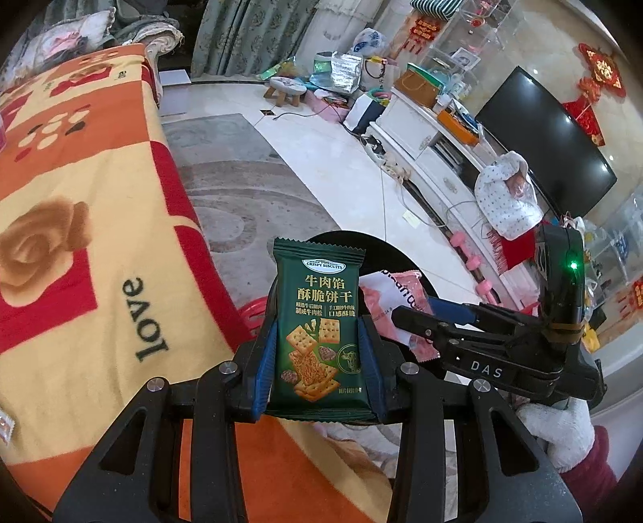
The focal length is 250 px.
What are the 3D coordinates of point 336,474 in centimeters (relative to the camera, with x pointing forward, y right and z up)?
(12.4, 1.2, -14.5)

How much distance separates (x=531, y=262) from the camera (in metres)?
1.046

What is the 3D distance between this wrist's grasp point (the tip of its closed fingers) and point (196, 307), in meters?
0.085

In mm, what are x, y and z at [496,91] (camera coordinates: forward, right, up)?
(1039, 1205, 1166)

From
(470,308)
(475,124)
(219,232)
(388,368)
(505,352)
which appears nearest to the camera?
(388,368)

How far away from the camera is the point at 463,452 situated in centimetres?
4.9

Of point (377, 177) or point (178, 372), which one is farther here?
point (377, 177)

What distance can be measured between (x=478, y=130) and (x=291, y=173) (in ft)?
3.629

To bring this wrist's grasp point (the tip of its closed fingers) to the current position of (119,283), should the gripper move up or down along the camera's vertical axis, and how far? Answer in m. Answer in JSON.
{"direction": "up", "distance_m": 0.020}

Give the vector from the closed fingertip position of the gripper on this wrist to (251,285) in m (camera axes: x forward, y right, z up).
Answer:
(0.574, -0.194, -0.029)

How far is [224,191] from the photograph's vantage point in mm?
848

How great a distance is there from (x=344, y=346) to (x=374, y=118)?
1787mm

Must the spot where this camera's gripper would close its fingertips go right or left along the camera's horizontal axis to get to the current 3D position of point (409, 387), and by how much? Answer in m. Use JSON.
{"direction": "right", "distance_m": 0.029}

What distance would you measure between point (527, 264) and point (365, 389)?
4.957 feet

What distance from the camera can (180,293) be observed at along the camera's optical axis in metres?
0.151

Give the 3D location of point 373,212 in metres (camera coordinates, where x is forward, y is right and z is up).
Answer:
(1.153, 0.261, 0.244)

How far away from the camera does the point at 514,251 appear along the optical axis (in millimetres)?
1047

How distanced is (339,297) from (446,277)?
1.195 metres

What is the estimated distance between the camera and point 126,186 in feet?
0.562

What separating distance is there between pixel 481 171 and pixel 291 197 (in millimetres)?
1001

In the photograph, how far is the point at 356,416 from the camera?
9.0cm

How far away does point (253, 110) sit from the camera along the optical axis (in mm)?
1281

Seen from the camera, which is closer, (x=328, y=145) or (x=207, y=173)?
(x=207, y=173)

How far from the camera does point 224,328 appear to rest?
6.07 inches

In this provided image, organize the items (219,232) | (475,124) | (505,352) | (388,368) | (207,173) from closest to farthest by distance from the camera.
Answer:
(388,368) → (505,352) → (219,232) → (207,173) → (475,124)

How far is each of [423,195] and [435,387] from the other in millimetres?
1544

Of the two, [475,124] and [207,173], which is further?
[475,124]
